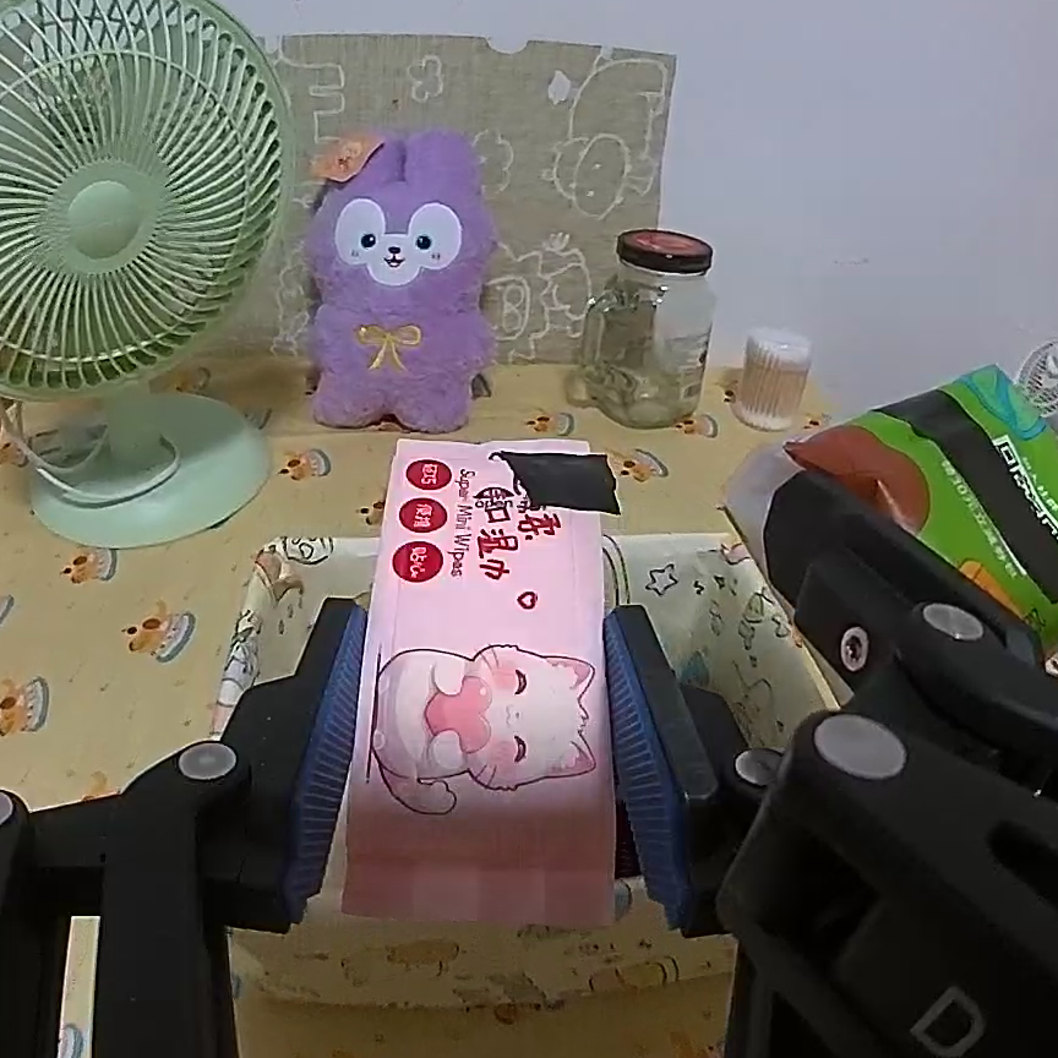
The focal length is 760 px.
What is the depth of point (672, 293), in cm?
52.9
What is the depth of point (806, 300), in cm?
67.0
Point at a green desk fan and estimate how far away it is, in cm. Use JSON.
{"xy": [85, 164], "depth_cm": 28.5}
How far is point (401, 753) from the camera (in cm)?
10.2
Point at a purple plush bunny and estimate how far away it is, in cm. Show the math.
Position in the image: (397, 241)
Endpoints: (316, 281), (483, 281)
Size in the image = 483 − 316 = 167 px
Actual size ≈ 12.2 cm
Depth = focal length × actual size / size in the image = 760 × 12.2 / 167 = 55.5 cm
